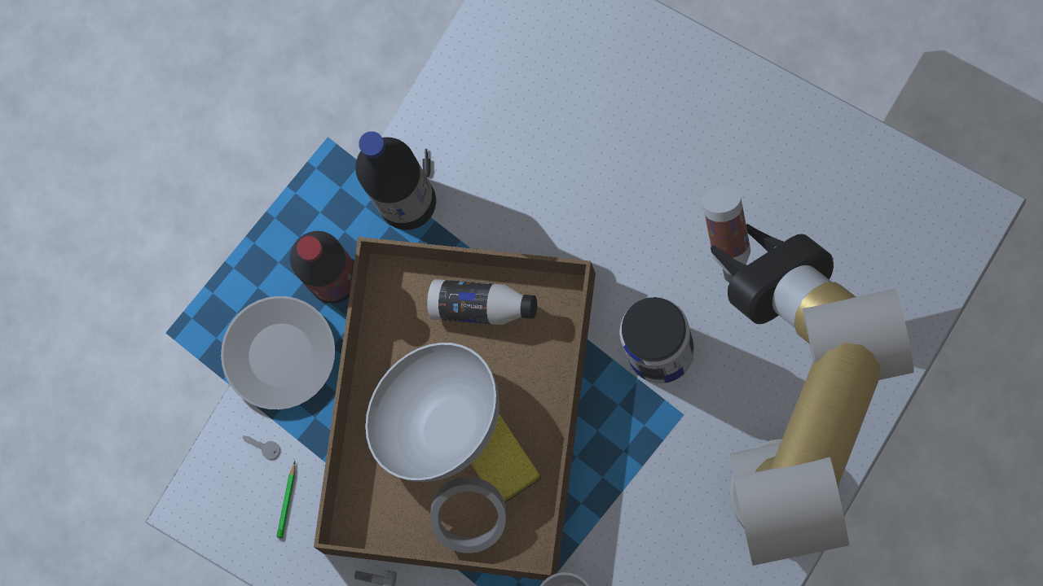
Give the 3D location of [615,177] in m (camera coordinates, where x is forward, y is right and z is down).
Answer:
(3.783, 0.122, -0.149)

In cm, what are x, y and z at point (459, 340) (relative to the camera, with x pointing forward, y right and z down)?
(375.8, -8.0, 6.1)

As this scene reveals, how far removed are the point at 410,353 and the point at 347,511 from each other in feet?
0.71

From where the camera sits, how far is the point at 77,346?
4.66m

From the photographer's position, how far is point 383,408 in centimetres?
373.2

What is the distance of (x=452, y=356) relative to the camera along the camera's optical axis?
3.72 metres

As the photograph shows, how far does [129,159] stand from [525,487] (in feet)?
4.22

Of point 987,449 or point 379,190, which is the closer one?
point 379,190

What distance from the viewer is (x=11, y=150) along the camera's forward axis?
4.74m

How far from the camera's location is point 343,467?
12.270 ft

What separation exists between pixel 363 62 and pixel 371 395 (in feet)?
3.54

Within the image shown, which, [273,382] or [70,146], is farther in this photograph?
[70,146]

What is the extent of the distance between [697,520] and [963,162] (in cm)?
111.8

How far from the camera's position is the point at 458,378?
372.7 centimetres

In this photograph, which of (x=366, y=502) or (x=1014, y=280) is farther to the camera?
(x=1014, y=280)

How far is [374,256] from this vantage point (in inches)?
149.30

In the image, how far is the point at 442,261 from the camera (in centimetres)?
378.1
